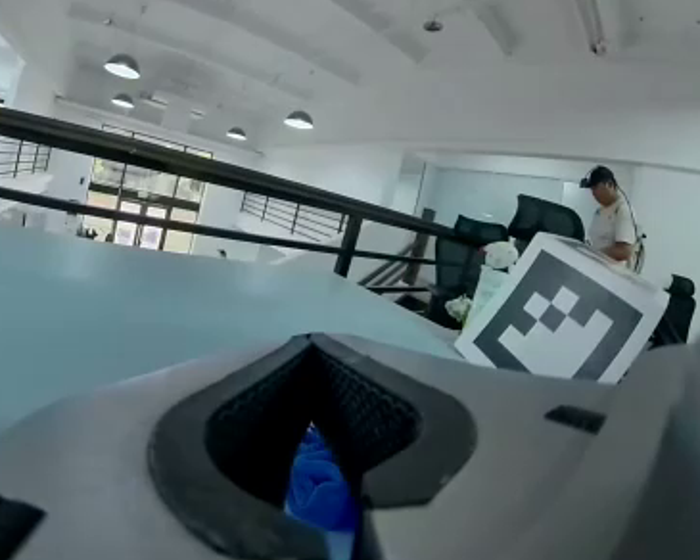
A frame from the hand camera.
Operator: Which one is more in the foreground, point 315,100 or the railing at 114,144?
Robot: The railing at 114,144
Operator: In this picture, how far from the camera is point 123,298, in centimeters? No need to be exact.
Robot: 35 centimeters
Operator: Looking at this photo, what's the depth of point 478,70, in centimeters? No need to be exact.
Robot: 392 centimeters
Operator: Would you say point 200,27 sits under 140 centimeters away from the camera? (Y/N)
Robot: N
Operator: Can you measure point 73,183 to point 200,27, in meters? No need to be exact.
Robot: 4.66 meters
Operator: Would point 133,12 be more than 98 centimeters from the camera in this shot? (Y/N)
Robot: Y
